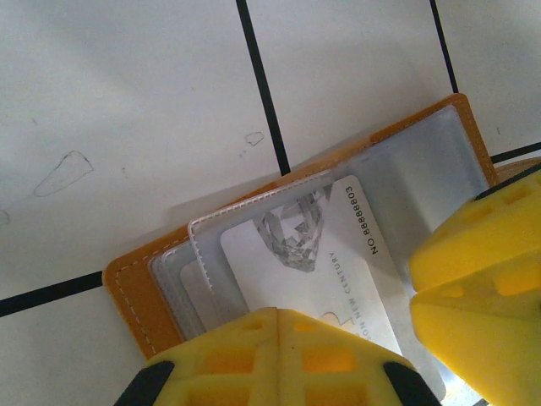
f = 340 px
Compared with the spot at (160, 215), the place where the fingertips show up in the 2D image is lower.
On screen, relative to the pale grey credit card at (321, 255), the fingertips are lower.
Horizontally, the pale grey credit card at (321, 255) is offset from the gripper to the right.
